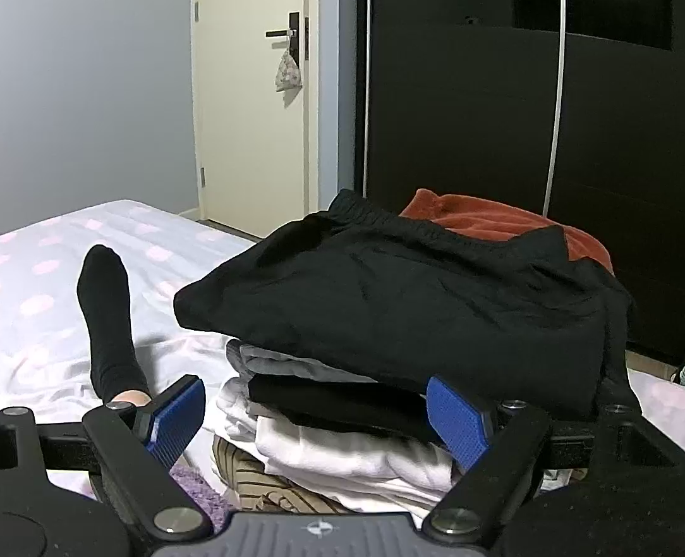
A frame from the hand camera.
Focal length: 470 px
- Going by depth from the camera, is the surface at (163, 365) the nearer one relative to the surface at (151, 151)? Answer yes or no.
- Yes.
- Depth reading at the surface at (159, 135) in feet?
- ~6.8 ft.
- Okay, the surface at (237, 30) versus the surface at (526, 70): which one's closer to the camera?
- The surface at (526, 70).
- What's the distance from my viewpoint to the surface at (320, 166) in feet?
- ~6.0 ft.
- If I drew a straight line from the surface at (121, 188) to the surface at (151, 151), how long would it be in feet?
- ~0.8 ft.
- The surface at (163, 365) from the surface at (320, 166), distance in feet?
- ~4.4 ft.
